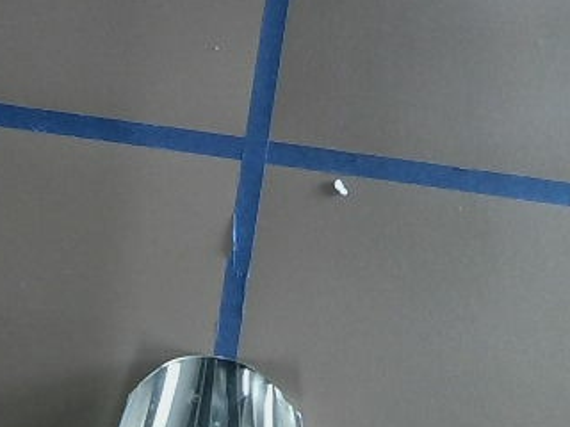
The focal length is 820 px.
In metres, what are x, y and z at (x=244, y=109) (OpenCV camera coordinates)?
(-0.017, -0.045, 0.350)

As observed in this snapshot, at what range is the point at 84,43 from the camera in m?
0.34

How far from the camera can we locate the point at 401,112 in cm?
35.7

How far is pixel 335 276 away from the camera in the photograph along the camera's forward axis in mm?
357

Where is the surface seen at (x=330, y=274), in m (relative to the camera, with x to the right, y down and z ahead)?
(0.019, 0.026, 0.356)

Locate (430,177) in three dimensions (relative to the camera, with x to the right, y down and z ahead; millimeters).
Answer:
(62, -16, 359)

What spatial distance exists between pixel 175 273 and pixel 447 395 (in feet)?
0.42

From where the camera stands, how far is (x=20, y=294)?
34.4cm

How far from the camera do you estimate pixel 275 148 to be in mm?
352

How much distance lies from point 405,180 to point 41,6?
17.3 centimetres

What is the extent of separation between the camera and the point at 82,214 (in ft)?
1.13

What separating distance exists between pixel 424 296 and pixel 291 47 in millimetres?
121

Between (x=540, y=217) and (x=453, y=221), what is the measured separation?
37 millimetres

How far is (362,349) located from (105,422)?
11.3 centimetres

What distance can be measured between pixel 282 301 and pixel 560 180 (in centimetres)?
12.9

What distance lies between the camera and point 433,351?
36.2 cm

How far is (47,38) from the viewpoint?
0.34 m

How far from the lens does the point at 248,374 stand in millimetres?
349
